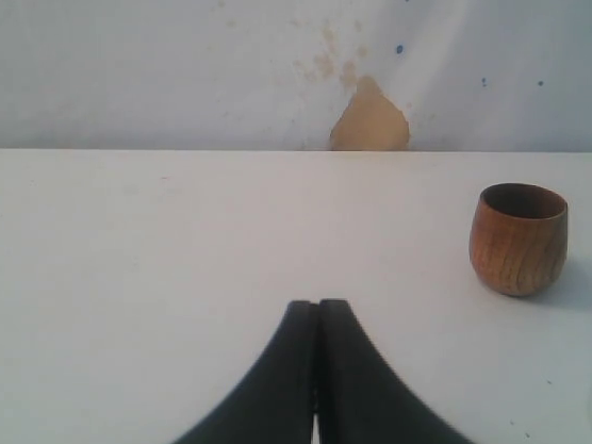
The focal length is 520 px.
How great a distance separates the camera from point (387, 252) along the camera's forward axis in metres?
0.440

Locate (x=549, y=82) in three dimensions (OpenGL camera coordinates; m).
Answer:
(0.296, 0.163, -0.601)

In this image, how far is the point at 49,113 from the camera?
68.9 centimetres

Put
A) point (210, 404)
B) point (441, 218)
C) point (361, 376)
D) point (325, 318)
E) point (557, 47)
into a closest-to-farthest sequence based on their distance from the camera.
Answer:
point (361, 376), point (325, 318), point (210, 404), point (441, 218), point (557, 47)

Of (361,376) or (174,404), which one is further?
(174,404)

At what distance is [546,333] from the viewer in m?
0.348

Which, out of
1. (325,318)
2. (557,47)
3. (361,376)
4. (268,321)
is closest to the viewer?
(361,376)

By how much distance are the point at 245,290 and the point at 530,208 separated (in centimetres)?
22.0

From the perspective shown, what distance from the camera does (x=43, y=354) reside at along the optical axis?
354 millimetres

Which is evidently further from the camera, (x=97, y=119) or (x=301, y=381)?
(x=97, y=119)

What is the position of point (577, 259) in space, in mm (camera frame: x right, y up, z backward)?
(226, -30, -422)

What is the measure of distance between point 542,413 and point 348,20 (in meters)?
0.449

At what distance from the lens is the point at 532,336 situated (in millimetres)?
346

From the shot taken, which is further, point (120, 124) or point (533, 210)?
point (120, 124)

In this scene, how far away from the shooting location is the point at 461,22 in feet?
1.884

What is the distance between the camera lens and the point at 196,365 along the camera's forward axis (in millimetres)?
337

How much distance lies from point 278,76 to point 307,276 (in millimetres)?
309

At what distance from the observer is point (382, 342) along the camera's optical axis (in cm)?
34.7

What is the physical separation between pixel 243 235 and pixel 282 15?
27.6 cm

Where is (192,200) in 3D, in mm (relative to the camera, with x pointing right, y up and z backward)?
(-106, 22, -539)

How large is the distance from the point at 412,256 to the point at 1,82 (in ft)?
1.853

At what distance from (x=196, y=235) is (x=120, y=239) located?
0.068 meters

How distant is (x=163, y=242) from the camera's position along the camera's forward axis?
0.470 metres
